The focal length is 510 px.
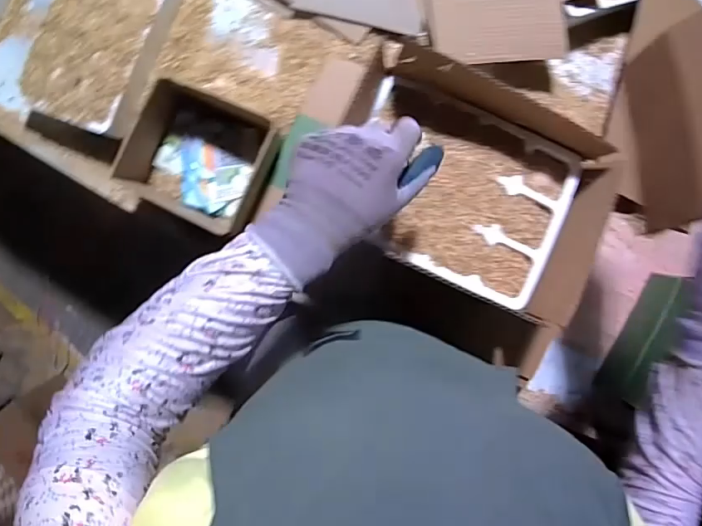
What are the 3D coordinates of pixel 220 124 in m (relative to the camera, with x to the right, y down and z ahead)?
(-0.172, -0.183, 0.643)

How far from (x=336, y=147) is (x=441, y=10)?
38.2cm

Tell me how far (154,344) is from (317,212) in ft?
0.498

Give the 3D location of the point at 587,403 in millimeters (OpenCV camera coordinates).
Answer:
(366, 225, 713)

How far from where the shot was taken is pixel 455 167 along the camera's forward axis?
0.533 meters

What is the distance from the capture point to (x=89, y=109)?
0.590 m

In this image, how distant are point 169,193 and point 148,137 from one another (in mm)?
87

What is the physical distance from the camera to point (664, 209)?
411 millimetres

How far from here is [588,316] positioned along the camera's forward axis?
71.2 centimetres

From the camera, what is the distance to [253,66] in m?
0.656

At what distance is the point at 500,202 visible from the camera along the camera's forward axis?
0.529 m

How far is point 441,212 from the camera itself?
0.535 meters

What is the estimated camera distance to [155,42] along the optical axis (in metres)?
0.620

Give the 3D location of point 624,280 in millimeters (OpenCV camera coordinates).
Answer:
(416, 34, 700)

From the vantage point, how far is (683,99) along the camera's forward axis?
35.7 cm
